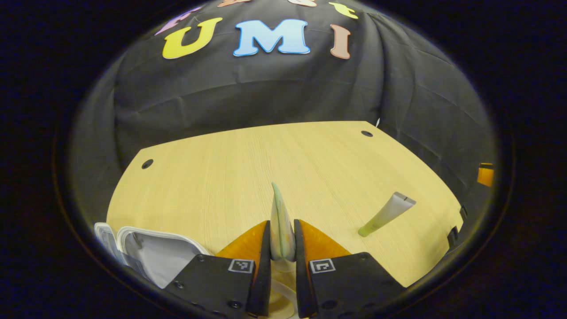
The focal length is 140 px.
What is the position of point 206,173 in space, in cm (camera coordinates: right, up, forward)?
(-21.5, -3.7, 36.0)

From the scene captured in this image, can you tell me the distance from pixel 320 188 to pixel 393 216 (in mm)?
194

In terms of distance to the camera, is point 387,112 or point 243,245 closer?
point 243,245

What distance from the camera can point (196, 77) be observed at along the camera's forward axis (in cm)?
55.4

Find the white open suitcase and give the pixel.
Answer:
[155,252]

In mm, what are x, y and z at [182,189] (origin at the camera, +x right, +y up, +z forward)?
(-267, -85, 303)

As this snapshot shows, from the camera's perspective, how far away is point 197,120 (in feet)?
2.278

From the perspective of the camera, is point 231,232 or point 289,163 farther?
point 289,163

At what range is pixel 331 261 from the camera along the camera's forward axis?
63mm

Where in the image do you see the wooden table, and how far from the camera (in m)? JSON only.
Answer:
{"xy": [248, 168], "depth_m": 0.387}

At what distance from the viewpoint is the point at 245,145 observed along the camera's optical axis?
48.2 cm

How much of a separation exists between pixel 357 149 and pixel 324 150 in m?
0.135

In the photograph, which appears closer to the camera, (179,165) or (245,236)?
(245,236)

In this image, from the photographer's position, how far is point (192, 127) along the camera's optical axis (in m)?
0.703

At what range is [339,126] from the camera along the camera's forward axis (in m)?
0.620

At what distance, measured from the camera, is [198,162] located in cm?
39.6

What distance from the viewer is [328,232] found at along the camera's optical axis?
232 mm

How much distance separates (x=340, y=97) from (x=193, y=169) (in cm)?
92.1

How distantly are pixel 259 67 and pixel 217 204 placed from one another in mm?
792

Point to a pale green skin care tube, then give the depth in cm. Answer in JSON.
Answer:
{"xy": [281, 221], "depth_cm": 11.5}
